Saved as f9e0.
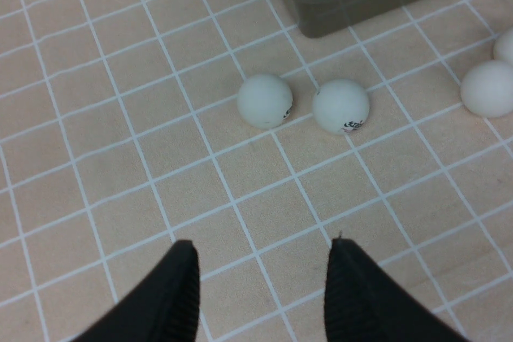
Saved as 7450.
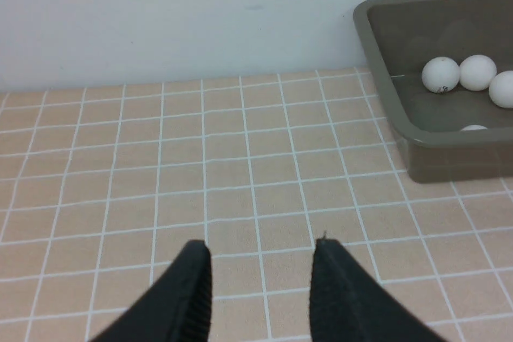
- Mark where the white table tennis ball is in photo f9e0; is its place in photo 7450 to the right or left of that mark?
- right
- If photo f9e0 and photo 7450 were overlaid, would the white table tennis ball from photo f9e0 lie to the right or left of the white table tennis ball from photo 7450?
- left
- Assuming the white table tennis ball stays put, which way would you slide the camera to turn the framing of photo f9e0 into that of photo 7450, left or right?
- left
